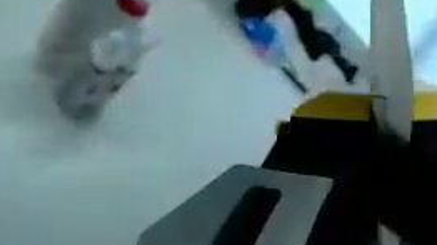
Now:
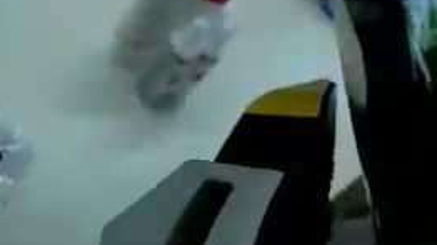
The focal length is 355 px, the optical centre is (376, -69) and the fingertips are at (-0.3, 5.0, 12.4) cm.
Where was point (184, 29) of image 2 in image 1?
[104, 39]
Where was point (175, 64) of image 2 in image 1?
[94, 74]
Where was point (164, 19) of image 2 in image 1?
[85, 26]
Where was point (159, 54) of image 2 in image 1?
[78, 64]
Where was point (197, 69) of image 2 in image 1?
[115, 80]
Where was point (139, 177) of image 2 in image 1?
[63, 185]
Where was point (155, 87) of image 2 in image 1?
[75, 96]
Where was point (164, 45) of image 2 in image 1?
[84, 55]
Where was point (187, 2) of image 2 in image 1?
[107, 12]
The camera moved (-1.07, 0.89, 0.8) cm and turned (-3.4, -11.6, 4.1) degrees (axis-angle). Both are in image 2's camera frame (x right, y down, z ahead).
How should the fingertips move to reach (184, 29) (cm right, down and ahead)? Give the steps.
In image 1: (104, 39)
Lens distortion: too large to triangulate
Estimated depth ≈ 26.9 cm
Right of the camera ≈ -16.8 cm
Down from the camera ≈ 8.5 cm
Offset = (right, down, depth) − fingertips = (-16.8, 8.5, 26.9) − (-0.3, 5.0, 12.4) = (-16.5, 3.5, 14.5) cm
Is that point where the fingertips would close? no
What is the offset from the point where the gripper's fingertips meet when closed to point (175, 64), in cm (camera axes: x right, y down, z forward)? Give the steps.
In image 1: (94, 74)
Lens distortion: too large to triangulate
Estimated depth ≈ 26.2 cm
Right of the camera ≈ -17.8 cm
Down from the camera ≈ 11.8 cm
Offset = (right, down, depth) − fingertips = (-17.8, 11.8, 26.2) − (-0.3, 5.0, 12.4) = (-17.5, 6.8, 13.8) cm
Is that point where the fingertips would close? no
